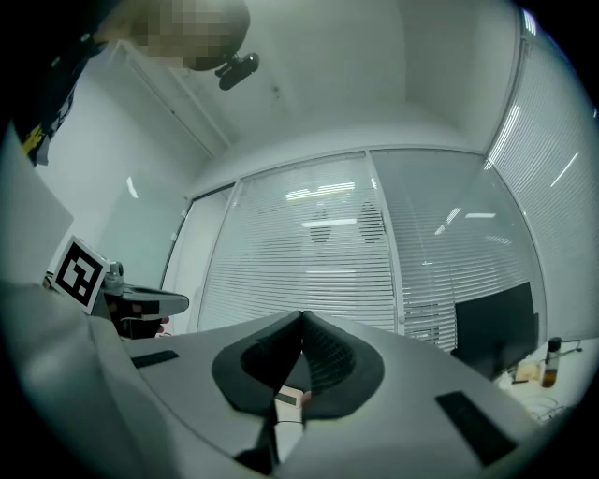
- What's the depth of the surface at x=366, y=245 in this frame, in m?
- 0.739 m
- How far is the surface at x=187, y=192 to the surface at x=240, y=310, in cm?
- 209.2 cm
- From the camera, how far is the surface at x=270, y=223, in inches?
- 41.3 in
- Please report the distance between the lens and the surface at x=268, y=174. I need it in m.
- 1.340 m
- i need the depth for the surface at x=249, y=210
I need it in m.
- 1.195 m
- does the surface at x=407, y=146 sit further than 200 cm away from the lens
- No
